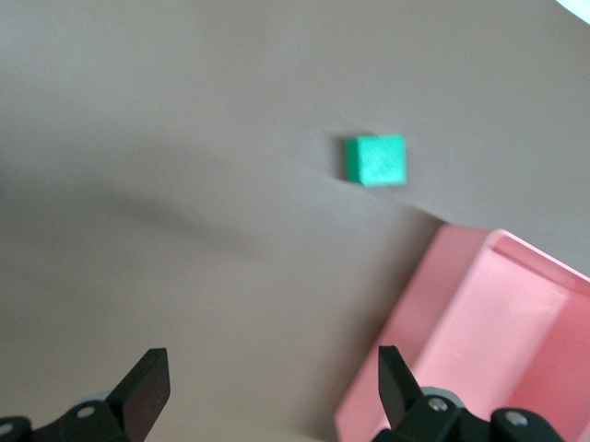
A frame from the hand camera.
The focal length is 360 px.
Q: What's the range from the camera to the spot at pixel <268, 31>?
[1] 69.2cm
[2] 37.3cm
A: [2] 37.3cm
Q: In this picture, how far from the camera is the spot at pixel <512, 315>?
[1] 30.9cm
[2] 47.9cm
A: [2] 47.9cm
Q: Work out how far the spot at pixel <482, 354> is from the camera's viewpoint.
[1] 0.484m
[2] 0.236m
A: [1] 0.484m
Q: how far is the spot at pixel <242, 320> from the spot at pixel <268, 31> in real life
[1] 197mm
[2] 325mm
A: [2] 325mm
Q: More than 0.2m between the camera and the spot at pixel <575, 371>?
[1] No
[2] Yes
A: [2] Yes
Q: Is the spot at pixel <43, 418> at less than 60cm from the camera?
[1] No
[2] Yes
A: [2] Yes
